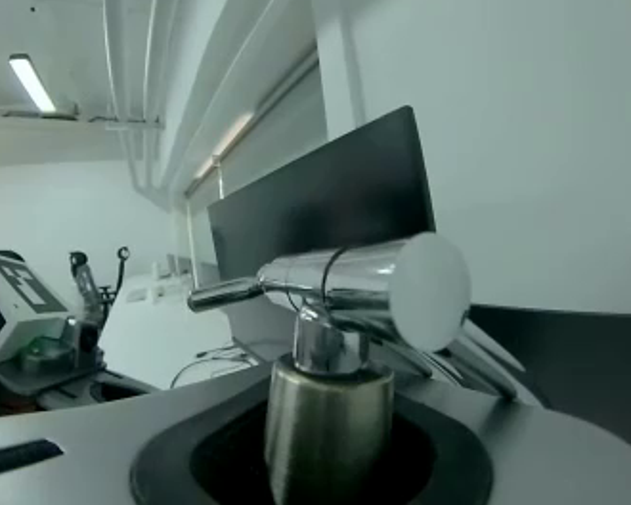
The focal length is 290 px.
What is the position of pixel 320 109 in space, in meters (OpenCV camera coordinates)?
(0.016, -0.519, 0.973)

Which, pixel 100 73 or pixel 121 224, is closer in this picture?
pixel 100 73

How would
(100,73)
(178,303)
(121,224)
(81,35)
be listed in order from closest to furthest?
(178,303) → (81,35) → (100,73) → (121,224)

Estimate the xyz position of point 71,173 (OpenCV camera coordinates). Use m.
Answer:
(-3.608, -1.056, 3.422)

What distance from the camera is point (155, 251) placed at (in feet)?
12.771

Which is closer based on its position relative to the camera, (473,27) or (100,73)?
(473,27)

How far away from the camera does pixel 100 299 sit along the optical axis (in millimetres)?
2839

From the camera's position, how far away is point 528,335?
0.286 metres

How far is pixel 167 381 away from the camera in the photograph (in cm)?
76.4

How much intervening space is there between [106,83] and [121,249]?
88.45 inches

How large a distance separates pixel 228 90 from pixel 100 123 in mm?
3985

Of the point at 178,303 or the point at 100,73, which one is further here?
the point at 100,73

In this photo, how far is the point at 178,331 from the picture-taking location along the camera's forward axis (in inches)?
47.21

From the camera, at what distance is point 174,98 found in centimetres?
190.4

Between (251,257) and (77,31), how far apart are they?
11.283 feet

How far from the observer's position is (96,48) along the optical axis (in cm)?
223.1

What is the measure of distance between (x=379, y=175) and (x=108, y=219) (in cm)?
457.4

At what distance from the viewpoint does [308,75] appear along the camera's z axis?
1.002 metres

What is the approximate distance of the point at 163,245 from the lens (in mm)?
3947

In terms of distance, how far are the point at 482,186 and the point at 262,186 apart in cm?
32.2

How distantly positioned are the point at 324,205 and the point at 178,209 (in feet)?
13.515

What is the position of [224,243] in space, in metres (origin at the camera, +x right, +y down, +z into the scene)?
(-0.203, -0.017, 0.633)

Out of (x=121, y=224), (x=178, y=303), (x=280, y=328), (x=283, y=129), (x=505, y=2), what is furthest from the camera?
(x=121, y=224)
